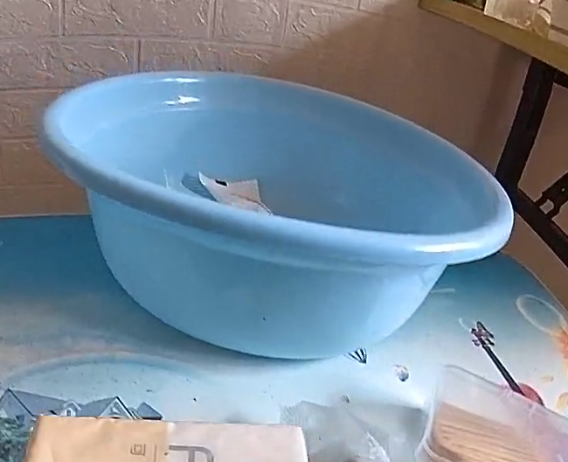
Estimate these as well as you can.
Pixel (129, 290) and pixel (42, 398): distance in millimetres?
73 mm
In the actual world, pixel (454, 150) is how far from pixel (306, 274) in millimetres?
184 mm
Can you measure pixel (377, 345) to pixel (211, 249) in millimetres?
133 mm
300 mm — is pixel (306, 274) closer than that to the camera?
yes
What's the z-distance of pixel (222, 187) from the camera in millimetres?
388 mm
